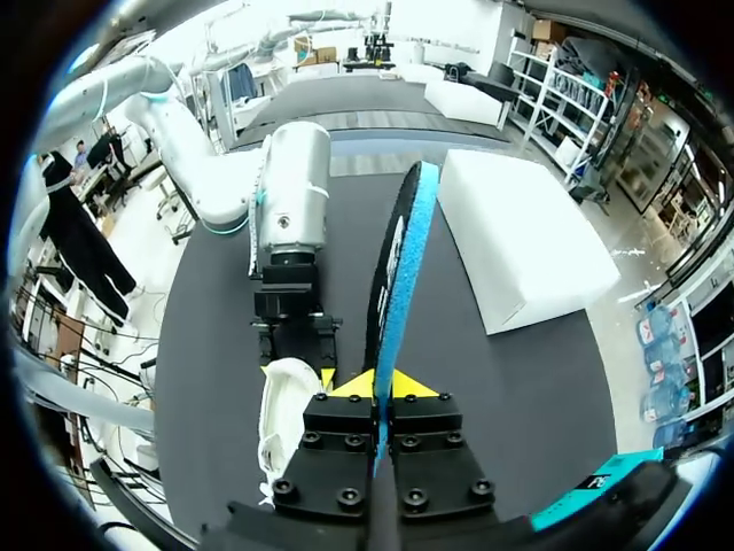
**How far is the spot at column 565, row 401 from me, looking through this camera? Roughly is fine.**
0.33 m.

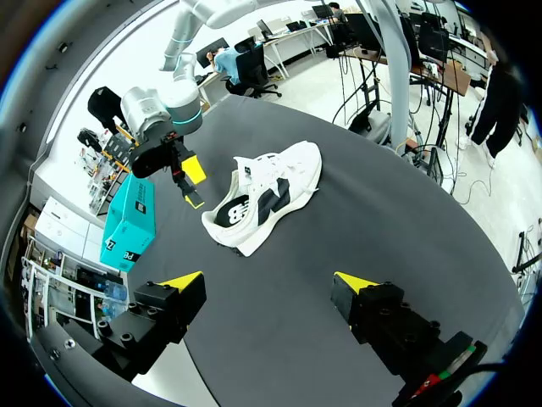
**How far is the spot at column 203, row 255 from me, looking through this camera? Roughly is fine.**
0.42 m.

